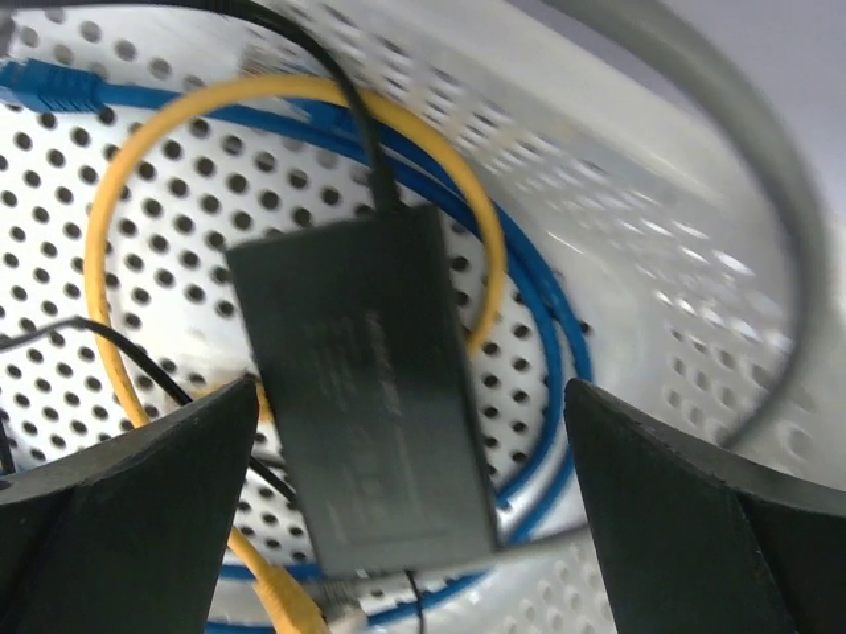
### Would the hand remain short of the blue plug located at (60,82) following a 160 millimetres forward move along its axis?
no

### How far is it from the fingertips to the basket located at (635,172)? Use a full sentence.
Measured from the fingertips, the basket located at (635,172) is 85 millimetres away.

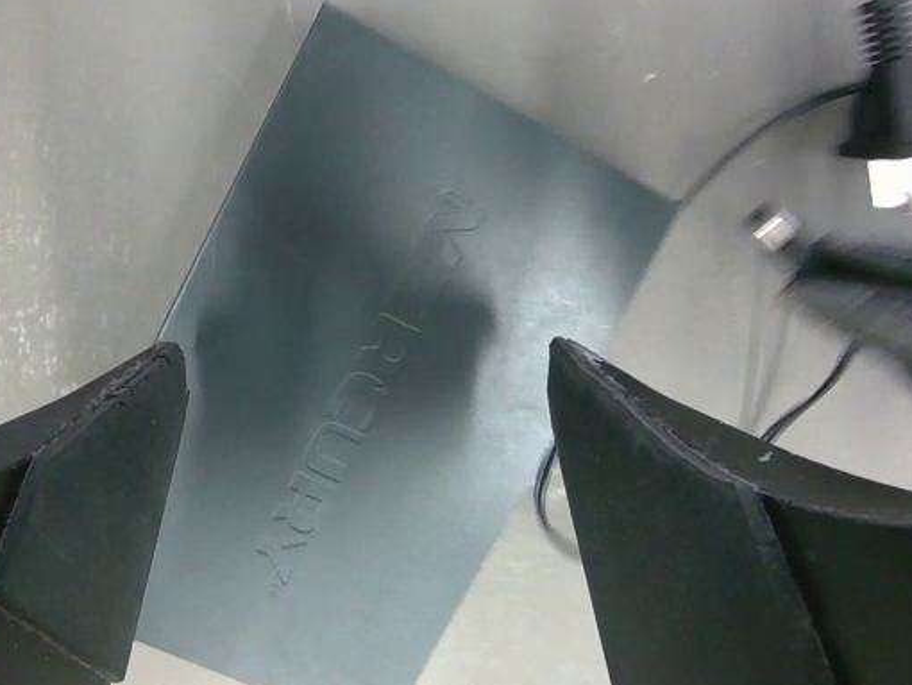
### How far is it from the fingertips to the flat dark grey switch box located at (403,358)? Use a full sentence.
Measured from the fingertips, the flat dark grey switch box located at (403,358) is 21 millimetres away.

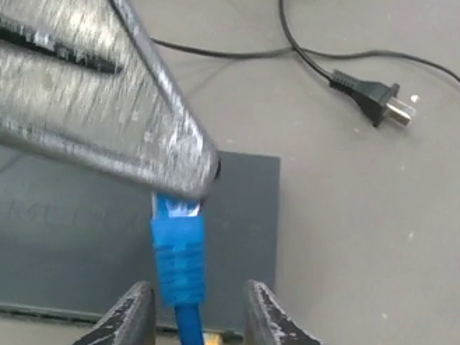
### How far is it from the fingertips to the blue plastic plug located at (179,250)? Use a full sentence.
Measured from the fingertips, the blue plastic plug located at (179,250) is 21 millimetres away.

